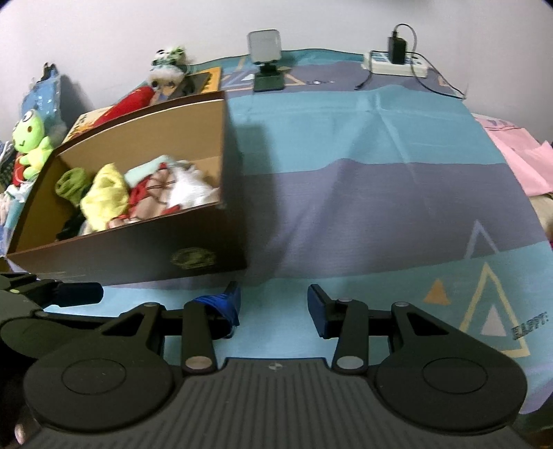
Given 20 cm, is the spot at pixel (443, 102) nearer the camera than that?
no

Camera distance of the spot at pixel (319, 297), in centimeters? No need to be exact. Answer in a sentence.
The depth at the spot at pixel (319, 297) is 11 cm.

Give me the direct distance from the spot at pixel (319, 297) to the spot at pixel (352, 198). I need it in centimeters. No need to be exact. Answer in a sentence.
Between the spot at pixel (319, 297) and the spot at pixel (352, 198), the distance is 22 cm.

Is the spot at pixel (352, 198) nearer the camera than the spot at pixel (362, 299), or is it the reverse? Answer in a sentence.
Comparing how far the spot at pixel (352, 198) and the spot at pixel (362, 299) are from the camera, the nearer is the spot at pixel (362, 299).

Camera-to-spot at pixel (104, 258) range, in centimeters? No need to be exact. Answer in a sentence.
In this image, the depth of the spot at pixel (104, 258) is roughly 21 cm.

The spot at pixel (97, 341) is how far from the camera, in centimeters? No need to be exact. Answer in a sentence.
Measured from the camera, the spot at pixel (97, 341) is 5 cm away.

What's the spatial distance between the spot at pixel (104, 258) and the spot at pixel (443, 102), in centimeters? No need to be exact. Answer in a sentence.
The spot at pixel (104, 258) and the spot at pixel (443, 102) sit about 65 cm from each other.

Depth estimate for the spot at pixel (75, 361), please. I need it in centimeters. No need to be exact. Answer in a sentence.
The distance between the lens and the spot at pixel (75, 361) is 4 cm.

